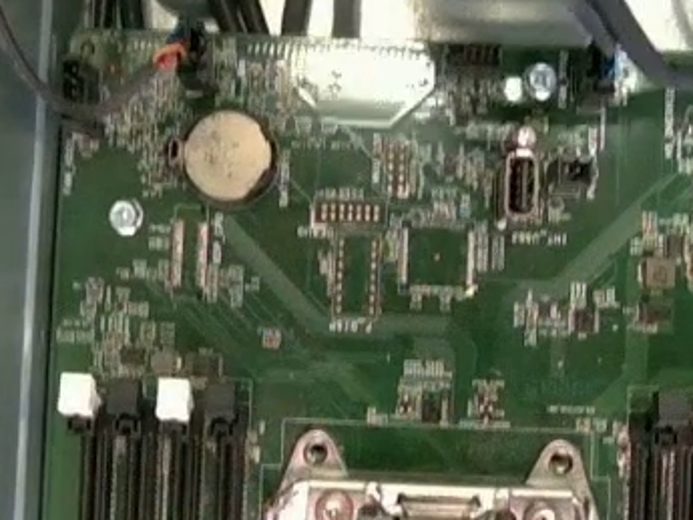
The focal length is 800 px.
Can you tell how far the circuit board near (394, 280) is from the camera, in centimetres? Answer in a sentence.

The z-distance from the camera to the circuit board near (394, 280) is 18 centimetres.

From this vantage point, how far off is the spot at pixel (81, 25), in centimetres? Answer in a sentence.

The spot at pixel (81, 25) sits 20 centimetres from the camera.

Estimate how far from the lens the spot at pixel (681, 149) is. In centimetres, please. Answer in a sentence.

The range from the camera to the spot at pixel (681, 149) is 18 centimetres.

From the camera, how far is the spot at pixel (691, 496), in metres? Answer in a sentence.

The spot at pixel (691, 496) has a depth from the camera of 0.17 metres.

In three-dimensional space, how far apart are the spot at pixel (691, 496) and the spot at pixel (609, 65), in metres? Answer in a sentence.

Measured in 3D, the distance from the spot at pixel (691, 496) to the spot at pixel (609, 65) is 0.10 metres.

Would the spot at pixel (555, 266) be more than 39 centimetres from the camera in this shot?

nope

